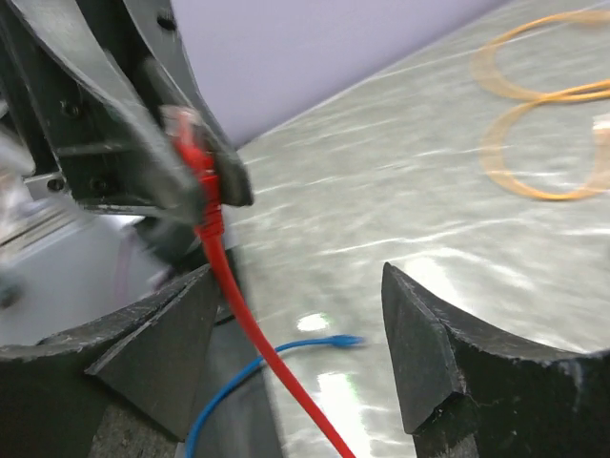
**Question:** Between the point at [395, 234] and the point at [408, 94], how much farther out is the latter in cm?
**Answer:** ~14.0 centimetres.

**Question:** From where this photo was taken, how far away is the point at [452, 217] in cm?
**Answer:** ~47.6 centimetres.

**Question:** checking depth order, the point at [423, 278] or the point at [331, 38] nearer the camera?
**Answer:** The point at [423, 278].

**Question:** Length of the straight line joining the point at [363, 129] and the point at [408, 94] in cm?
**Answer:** ~9.8 centimetres.

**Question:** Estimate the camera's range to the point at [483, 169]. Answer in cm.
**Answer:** ~49.9 centimetres.

